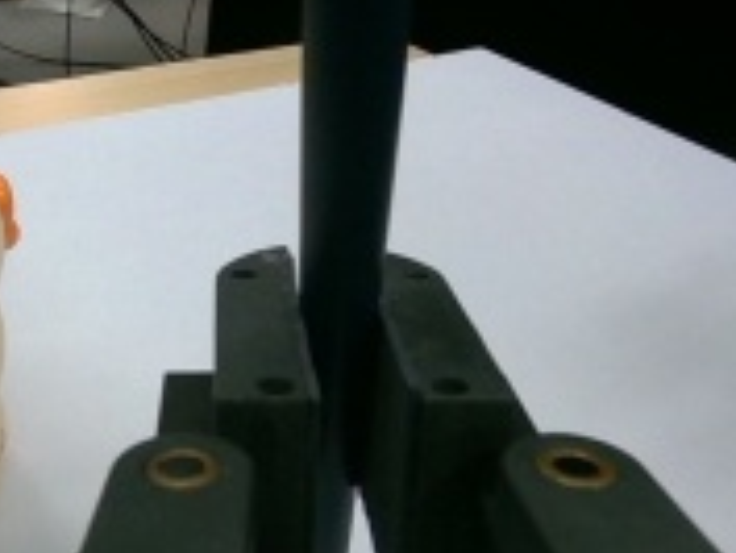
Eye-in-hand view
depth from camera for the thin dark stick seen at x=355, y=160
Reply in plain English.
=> Seen from the camera, the thin dark stick seen at x=355, y=160 lies at a depth of 0.077 m.
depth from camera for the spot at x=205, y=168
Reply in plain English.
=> Seen from the camera, the spot at x=205, y=168 lies at a depth of 0.449 m.
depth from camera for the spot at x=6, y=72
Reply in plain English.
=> Seen from the camera, the spot at x=6, y=72 lies at a depth of 2.013 m.
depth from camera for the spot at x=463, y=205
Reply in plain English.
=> Seen from the camera, the spot at x=463, y=205 lies at a depth of 0.476 m.
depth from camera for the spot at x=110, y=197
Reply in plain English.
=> Seen from the camera, the spot at x=110, y=197 lies at a depth of 0.406 m.
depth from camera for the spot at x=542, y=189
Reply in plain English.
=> Seen from the camera, the spot at x=542, y=189 lies at a depth of 0.510 m.
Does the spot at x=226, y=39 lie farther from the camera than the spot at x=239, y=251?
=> yes
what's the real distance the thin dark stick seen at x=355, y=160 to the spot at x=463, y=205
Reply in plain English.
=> In the real scene, the thin dark stick seen at x=355, y=160 and the spot at x=463, y=205 are separated by 0.402 m, point to point.
